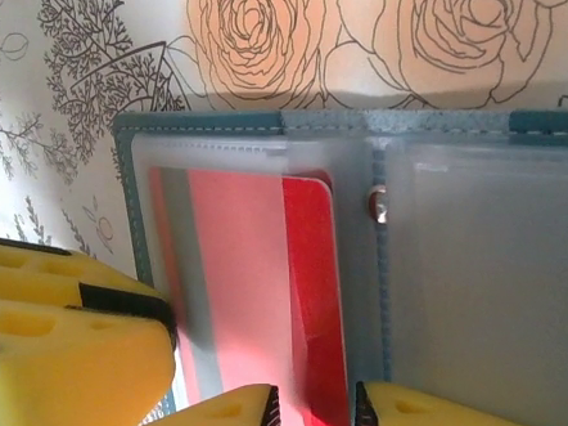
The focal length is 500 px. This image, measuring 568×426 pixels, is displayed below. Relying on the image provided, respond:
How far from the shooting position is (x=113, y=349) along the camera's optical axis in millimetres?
100

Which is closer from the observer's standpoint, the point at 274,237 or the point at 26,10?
the point at 274,237

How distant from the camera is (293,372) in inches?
4.14

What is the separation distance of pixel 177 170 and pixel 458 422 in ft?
0.261

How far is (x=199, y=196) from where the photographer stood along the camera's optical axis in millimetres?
115

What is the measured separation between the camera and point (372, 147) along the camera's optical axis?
0.267ft

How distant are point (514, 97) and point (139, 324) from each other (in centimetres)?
8.4

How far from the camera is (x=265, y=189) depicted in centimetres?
9.8

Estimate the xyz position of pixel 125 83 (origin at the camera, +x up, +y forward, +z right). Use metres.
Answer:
(0.033, 0.131, -0.041)

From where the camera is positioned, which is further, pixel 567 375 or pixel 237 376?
pixel 237 376

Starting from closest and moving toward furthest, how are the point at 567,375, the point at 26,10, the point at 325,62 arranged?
the point at 567,375
the point at 325,62
the point at 26,10

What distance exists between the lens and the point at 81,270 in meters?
0.129

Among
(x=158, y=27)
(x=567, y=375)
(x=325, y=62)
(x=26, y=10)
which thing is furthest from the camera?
(x=26, y=10)

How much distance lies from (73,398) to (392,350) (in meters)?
0.058

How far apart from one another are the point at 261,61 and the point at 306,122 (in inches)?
0.63

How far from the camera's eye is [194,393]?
5.40 inches

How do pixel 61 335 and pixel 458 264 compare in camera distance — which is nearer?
pixel 458 264

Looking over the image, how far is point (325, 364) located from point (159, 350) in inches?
1.49

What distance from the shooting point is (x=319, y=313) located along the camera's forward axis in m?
0.095

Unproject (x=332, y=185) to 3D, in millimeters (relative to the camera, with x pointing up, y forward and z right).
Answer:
(5, 86, 8)

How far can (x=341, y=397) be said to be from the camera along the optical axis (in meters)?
0.096

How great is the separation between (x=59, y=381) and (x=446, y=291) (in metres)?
0.069

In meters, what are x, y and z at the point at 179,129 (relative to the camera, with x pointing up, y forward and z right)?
(0.019, 0.117, -0.024)
